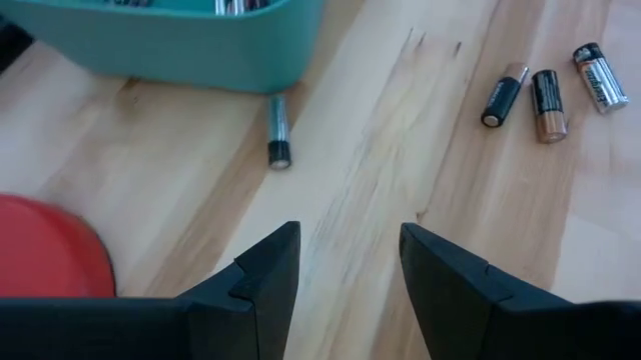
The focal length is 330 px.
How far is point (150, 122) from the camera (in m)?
0.225
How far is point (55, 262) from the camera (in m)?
0.167
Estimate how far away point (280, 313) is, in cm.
7.9
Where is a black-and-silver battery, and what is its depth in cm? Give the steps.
Pixel: (593, 66)
Endpoints: (583, 46), (616, 109)
Apparent size = sqrt((616 - 583)^2 + (109 - 46)^2) = 71 px
Actual size ≈ 4.9 cm
Distance from the camera = focal length * actual size / apparent size = 330 * 4.9 / 71 = 22.8 cm
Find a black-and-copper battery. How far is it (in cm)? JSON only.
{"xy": [508, 85], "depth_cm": 20.7}
